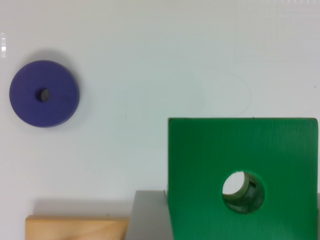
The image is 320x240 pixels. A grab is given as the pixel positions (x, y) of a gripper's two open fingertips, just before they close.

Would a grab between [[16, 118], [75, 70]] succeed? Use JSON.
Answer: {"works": true}

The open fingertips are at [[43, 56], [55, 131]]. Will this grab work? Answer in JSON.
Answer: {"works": true}

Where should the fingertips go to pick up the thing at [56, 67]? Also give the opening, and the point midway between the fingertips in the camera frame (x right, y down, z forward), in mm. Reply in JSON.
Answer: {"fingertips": [[39, 131], [52, 56]], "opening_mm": 90, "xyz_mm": [-136, -30, 365]}

